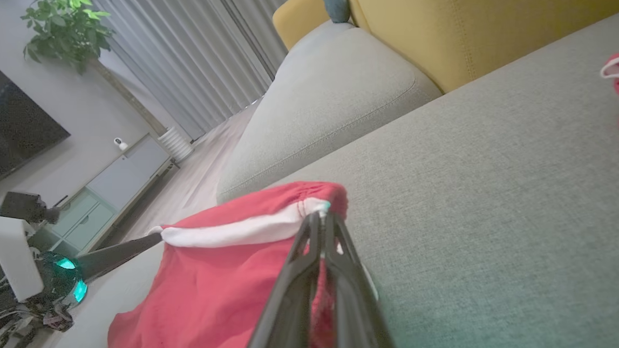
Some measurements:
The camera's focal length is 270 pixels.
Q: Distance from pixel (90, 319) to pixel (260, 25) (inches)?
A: 141.0 in
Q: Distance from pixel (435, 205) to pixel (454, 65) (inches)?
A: 14.4 in
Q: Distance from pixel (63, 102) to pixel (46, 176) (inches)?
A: 33.1 in
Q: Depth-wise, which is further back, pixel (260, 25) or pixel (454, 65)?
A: Pixel (260, 25)
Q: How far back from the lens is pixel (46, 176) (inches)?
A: 85.4 in
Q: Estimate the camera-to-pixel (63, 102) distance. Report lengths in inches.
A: 102.3 in
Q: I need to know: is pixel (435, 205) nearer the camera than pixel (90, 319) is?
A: Yep
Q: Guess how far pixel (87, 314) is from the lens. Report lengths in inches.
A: 17.0 in
